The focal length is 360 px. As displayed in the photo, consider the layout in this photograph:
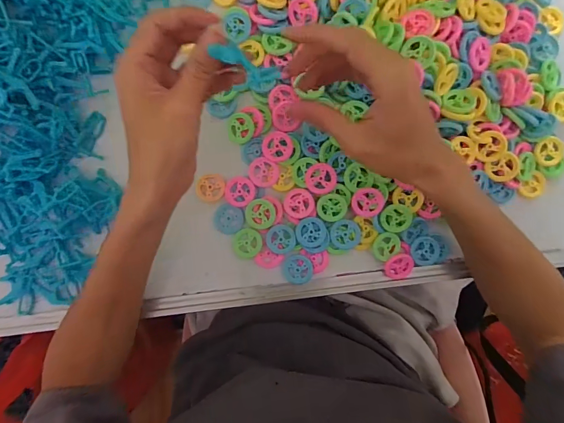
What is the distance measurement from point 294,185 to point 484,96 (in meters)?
0.196

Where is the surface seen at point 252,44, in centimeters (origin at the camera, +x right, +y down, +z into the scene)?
(-2.8, -16.2, 35.5)

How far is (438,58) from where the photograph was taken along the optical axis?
0.327 meters

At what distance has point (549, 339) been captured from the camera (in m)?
0.309

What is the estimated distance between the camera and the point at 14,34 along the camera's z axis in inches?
12.18

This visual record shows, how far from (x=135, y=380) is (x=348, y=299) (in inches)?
20.54

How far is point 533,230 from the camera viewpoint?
0.399 metres

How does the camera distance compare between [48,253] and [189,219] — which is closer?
[48,253]

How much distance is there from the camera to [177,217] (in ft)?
1.403

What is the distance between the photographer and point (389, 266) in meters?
0.366

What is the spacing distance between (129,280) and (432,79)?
31.7cm

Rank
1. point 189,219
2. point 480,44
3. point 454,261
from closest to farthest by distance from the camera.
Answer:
point 480,44 → point 454,261 → point 189,219

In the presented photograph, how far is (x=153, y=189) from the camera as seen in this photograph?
0.250m

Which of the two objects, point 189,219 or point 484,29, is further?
point 189,219

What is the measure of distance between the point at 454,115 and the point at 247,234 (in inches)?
8.94

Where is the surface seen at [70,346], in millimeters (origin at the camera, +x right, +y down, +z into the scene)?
(-179, 114, 307)

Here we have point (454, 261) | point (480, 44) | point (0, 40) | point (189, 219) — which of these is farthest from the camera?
point (189, 219)

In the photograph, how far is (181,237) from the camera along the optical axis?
1.420 ft

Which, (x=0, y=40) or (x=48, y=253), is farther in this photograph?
(x=48, y=253)

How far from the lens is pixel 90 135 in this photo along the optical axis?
354 mm

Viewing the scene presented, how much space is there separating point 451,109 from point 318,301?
0.304m

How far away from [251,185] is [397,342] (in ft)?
0.982

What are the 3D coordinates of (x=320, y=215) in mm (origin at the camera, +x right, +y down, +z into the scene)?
(38, 4, 362)
